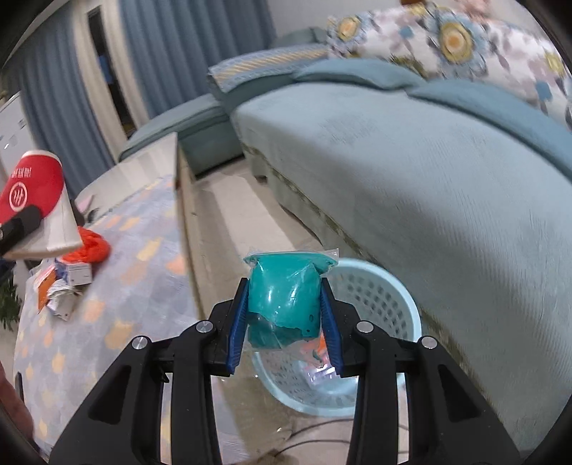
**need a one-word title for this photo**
Tidying

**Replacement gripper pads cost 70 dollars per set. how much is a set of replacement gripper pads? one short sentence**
A set costs 70 dollars.

**How much farther from the camera is the light blue perforated waste basket at (x=386, y=297) than pixel (x=123, y=318)? A rough figure will do. Don't use digits.**
five inches

**So how much further back is the blue sofa at (x=429, y=179) than the teal plastic packet at (x=284, y=297), then? A rough figure will do. Don't use digits.**
six inches

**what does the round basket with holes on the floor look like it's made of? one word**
Plastic

**how far is pixel (x=444, y=334) from the grey patterned cloth at (x=118, y=286) in real life
A rough figure will do. Don't use digits.**
twenty-two inches

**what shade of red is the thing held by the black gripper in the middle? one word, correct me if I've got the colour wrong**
Teal

